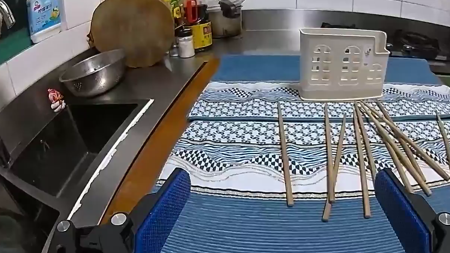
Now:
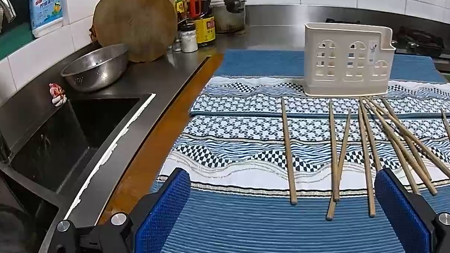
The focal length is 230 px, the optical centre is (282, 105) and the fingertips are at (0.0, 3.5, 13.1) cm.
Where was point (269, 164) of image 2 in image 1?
[266, 168]
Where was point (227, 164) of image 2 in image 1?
[225, 168]
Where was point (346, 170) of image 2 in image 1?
[341, 172]
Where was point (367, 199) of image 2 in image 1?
[363, 201]
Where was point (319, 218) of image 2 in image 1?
[315, 219]
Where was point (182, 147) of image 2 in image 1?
[180, 152]
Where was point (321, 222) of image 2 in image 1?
[318, 223]
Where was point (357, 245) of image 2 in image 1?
[353, 245]
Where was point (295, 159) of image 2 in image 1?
[291, 162]
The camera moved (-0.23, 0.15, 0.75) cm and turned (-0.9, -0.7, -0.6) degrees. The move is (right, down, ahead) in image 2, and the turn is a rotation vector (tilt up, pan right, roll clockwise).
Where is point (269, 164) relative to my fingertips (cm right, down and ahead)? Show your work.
In image 1: (266, 168)
Lens distortion: small
Corrected for the turn = (266, 168) rotated by (0.9, 0.7, 0.6) degrees = (268, 164)
Disparity in x = 268 - 269 = -1 px, too small to triangulate
Depth by eye ≈ 31.3 cm
Right of the camera ≈ -1.7 cm
Down from the camera ≈ 8.2 cm
From the fingertips = (right, down, depth) - fingertips = (-1.7, 8.2, 31.3) - (0.0, 3.5, 13.1) = (-1.7, 4.7, 18.2) cm
Between the fingers? no
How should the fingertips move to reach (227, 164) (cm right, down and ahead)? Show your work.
In image 1: (225, 168)
Lens distortion: small
Corrected for the turn = (225, 168) rotated by (0.9, 0.7, 0.6) degrees = (228, 163)
Disparity in x = 228 - 227 = 1 px, too small to triangulate
Depth by eye ≈ 30.9 cm
Right of the camera ≈ -7.7 cm
Down from the camera ≈ 8.2 cm
From the fingertips = (right, down, depth) - fingertips = (-7.7, 8.2, 30.9) - (0.0, 3.5, 13.1) = (-7.7, 4.7, 17.8) cm
Between the fingers? no
